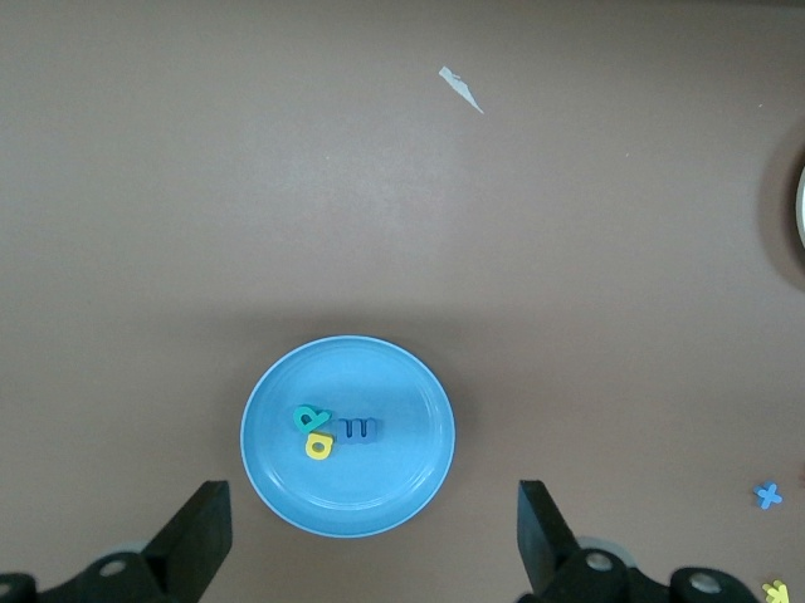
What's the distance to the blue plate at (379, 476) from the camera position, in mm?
approximately 476 mm
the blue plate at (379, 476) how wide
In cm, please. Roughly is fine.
approximately 20 cm
